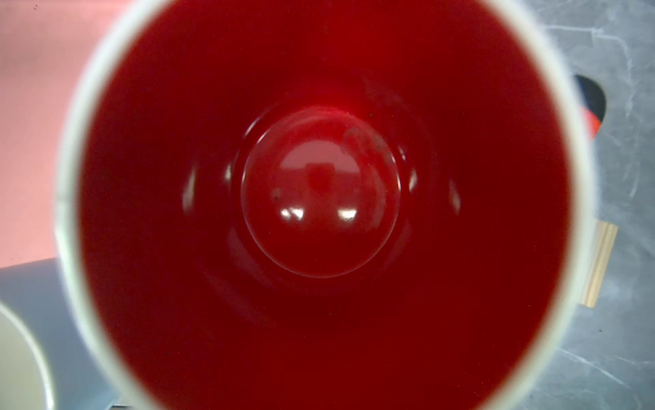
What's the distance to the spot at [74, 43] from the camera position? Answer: 0.186 m
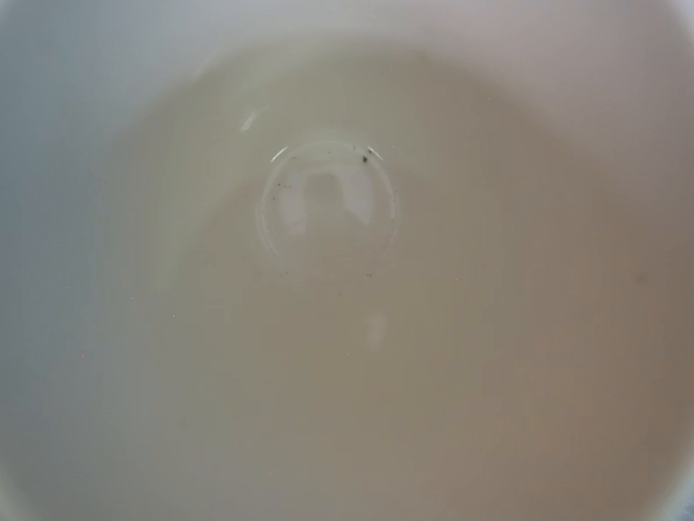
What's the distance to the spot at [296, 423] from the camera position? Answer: 0.104 m
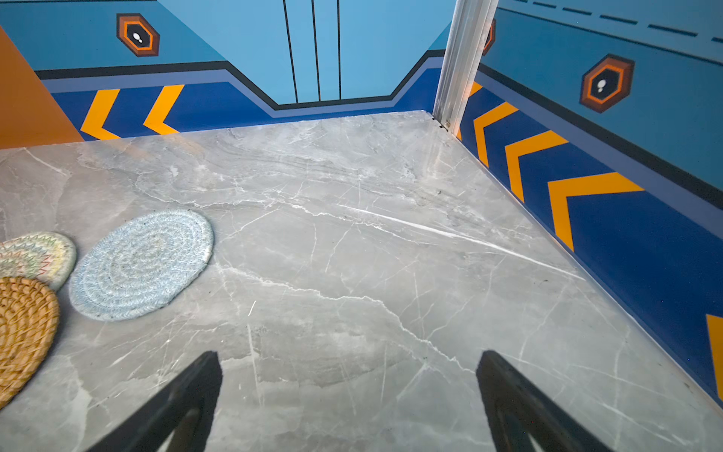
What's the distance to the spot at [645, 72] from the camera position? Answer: 0.215 m
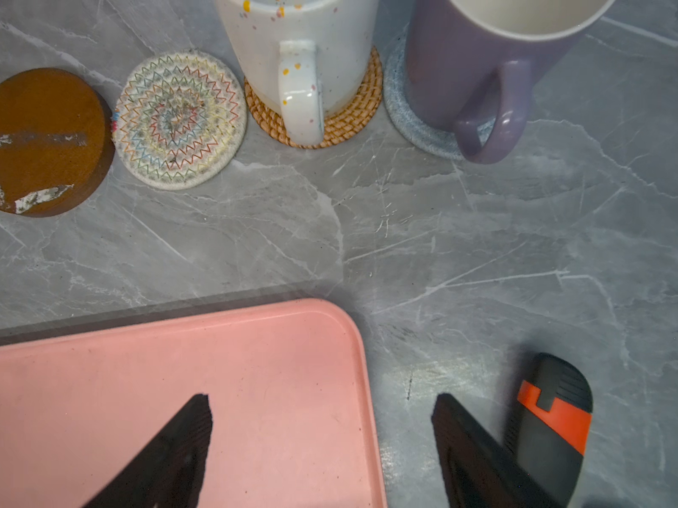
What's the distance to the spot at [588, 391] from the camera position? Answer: 0.178 m
